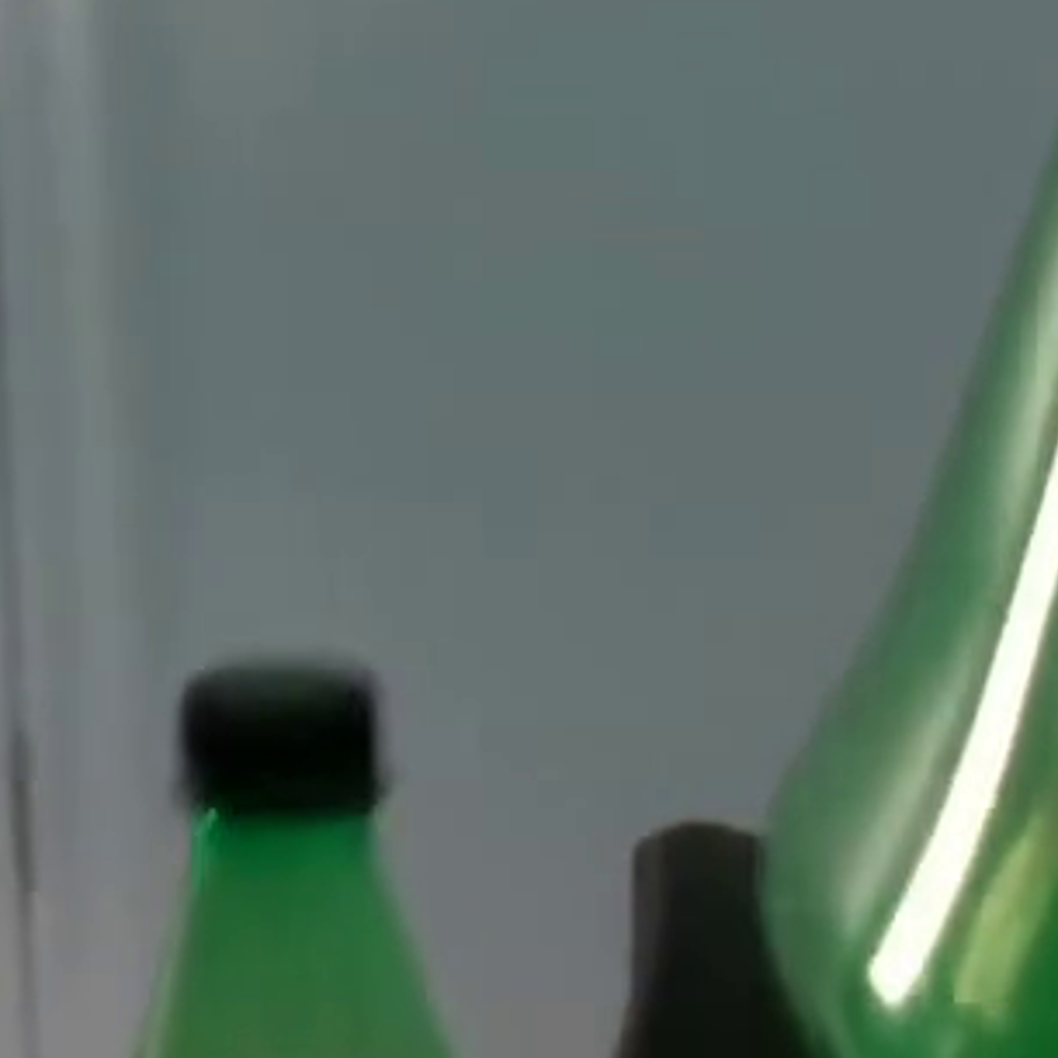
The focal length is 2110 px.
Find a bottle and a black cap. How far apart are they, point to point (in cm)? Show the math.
Bottle: at (293, 1049), depth ≈ 29.9 cm
Black cap: at (275, 737), depth ≈ 29.4 cm
Difference across the image ≈ 4.5 cm
Depth difference = 29.9 − 29.4 = 0.5 cm
Distance = √(difference across the image² + depth difference²) = √(4.5² + 0.5²) = 4.5 cm
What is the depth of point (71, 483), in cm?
58.3
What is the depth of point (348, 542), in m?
0.53
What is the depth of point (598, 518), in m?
0.48
